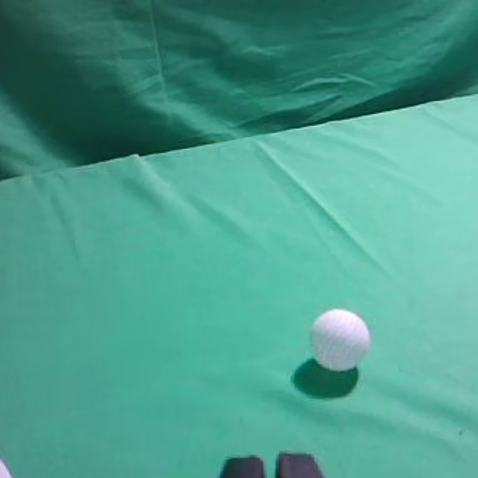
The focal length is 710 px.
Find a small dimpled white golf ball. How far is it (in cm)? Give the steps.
Position in the image: (338, 331)
Edges: (340, 309), (340, 370)
Span in the image = 370 - 309 = 61 px
True span ≈ 3.9 cm
Distance from the camera = focal length · true span / span in the image = 710 · 3.9 / 61 = 45.4 cm
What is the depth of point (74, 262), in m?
0.590
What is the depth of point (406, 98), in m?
0.882
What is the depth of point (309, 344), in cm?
49.6
